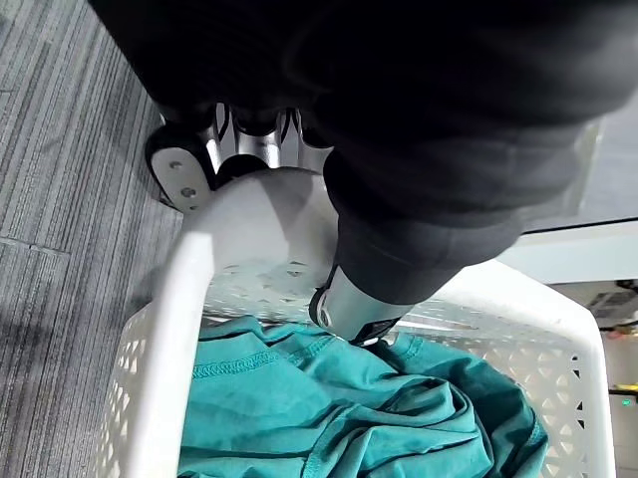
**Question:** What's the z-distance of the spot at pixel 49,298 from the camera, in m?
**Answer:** 0.509 m.

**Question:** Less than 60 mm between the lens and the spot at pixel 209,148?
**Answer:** Nope.

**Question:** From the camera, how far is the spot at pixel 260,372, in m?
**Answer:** 0.161 m.

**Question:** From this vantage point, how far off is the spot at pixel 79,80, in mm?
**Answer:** 583 mm.

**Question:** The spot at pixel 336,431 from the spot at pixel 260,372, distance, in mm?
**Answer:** 55 mm.

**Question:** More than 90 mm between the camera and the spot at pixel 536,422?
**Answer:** Yep.

